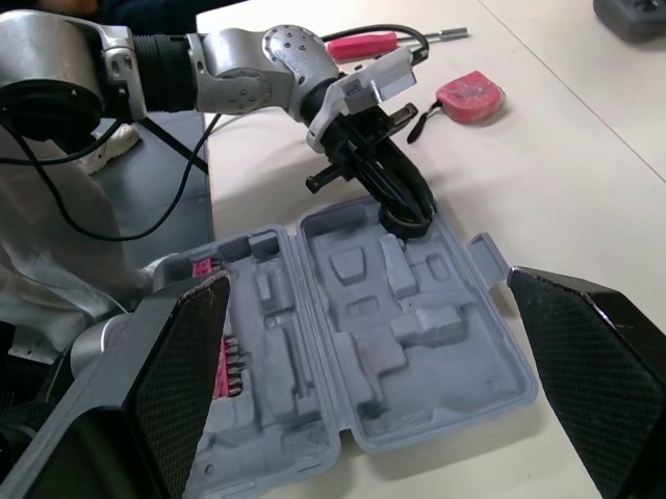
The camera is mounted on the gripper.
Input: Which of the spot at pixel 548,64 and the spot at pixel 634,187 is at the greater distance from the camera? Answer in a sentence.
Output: When the spot at pixel 548,64 and the spot at pixel 634,187 are compared by camera distance, the farther is the spot at pixel 548,64.
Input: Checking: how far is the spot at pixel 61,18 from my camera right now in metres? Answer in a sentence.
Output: The range from the camera to the spot at pixel 61,18 is 0.274 m.
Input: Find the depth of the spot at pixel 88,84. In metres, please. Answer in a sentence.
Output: In this image, the depth of the spot at pixel 88,84 is roughly 0.276 m.
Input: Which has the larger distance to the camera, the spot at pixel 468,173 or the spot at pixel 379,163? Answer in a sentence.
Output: Comparing the spot at pixel 468,173 with the spot at pixel 379,163, the object at greater depth is the spot at pixel 468,173.
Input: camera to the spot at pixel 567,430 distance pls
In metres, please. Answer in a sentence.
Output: The photo places the spot at pixel 567,430 at a depth of 0.081 m.
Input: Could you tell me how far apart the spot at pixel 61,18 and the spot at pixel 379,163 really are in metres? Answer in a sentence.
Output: As the crow flies, the spot at pixel 61,18 to the spot at pixel 379,163 is 0.246 m.
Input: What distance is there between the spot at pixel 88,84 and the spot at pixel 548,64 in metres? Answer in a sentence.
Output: The distance separating the spot at pixel 88,84 and the spot at pixel 548,64 is roughly 0.470 m.
